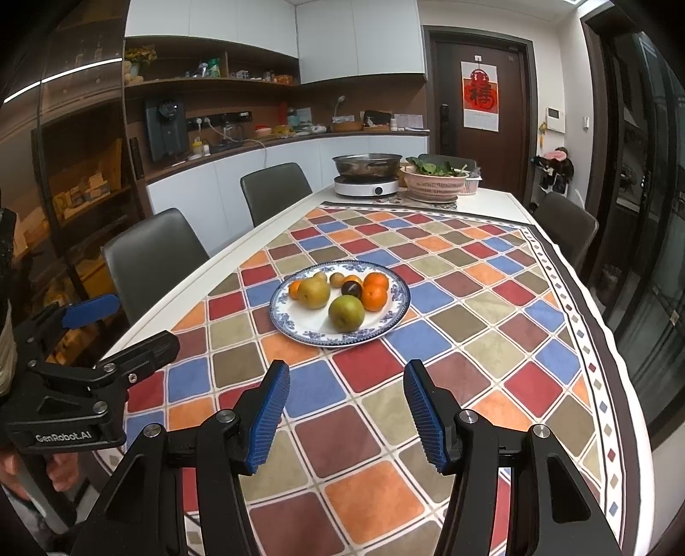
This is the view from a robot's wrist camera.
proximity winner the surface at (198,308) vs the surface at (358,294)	surface at (358,294)
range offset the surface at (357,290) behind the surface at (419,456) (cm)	16.3
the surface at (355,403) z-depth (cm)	27.1
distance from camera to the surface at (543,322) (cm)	33.9
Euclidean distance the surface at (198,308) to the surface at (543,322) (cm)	60.0
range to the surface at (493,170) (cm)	197.8
